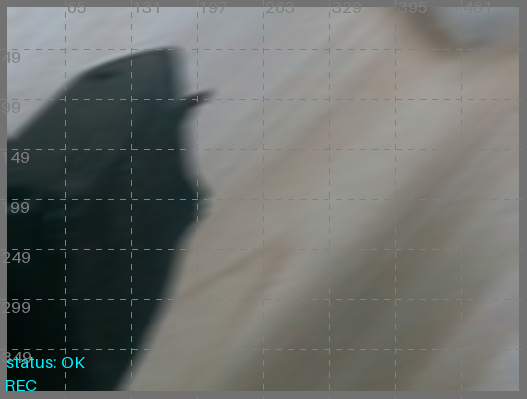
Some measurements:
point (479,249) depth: 151 millimetres
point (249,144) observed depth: 156 millimetres
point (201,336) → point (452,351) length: 45 millimetres
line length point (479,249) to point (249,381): 48 millimetres
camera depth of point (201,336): 150 millimetres
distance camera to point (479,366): 148 millimetres
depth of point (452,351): 148 millimetres
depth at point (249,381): 149 millimetres
